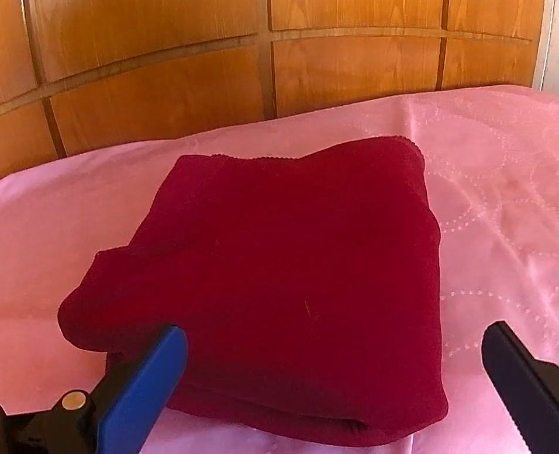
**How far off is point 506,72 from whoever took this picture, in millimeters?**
674 mm or so.

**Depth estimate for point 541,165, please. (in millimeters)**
I'd say 365 mm.

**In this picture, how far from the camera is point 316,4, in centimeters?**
It's 51.4 cm away.

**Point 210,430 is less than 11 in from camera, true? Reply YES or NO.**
YES.

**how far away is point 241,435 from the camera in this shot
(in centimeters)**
Its depth is about 17.6 cm.

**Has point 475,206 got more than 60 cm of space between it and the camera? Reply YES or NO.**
NO.

